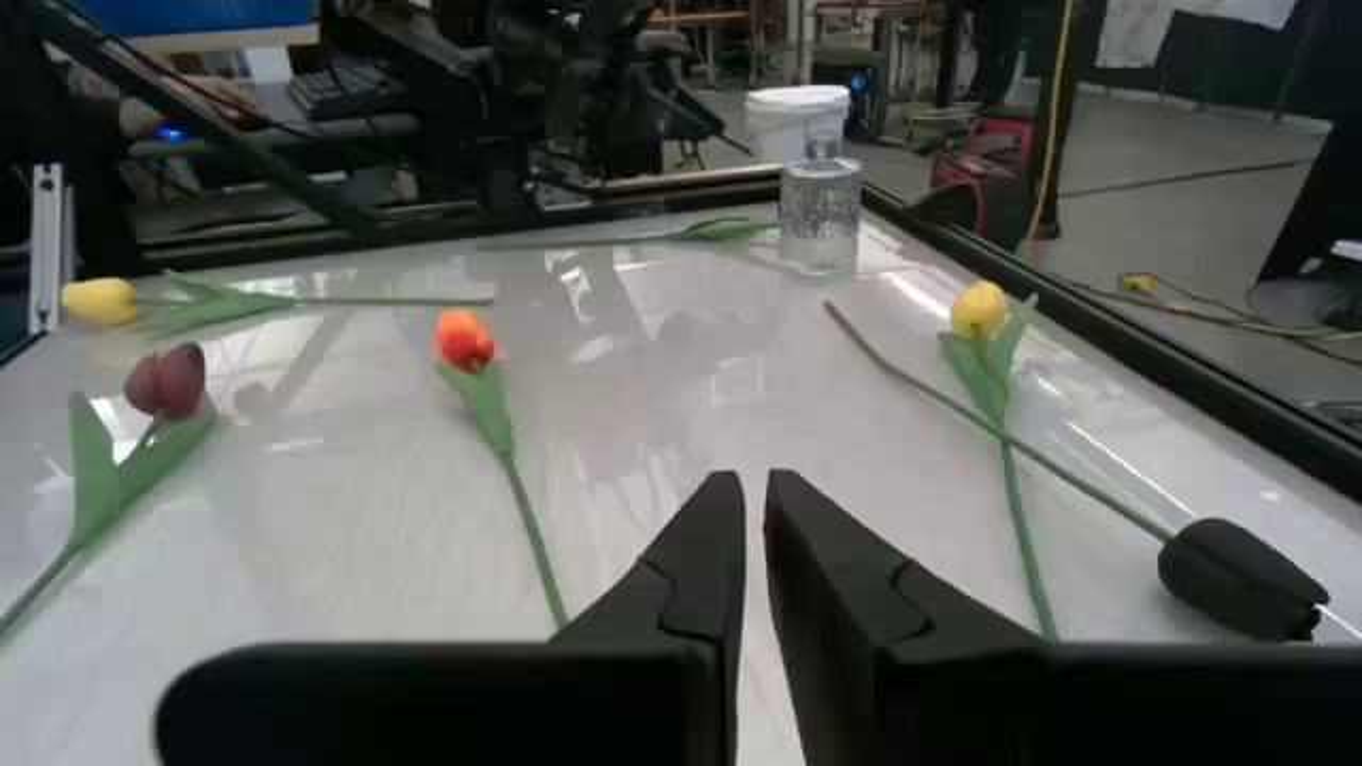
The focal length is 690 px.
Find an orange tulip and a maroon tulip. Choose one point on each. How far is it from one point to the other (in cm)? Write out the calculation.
Orange tulip: pixel (464, 347), depth ≈ 44.6 cm
Maroon tulip: pixel (162, 390), depth ≈ 40.5 cm
Offset in the image plane ≈ 17.0 cm
Depth offset = 44.6 − 40.5 = 4.1 cm
Straight-line distance = √(offset in the image plane² + depth offset²) = √(17.0² + 4.1²) = 17.5 cm
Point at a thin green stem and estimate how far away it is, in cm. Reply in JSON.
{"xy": [22, 605], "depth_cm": 28.7}
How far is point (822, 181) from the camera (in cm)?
53.1
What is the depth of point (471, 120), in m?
0.646
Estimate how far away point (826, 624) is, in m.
0.069
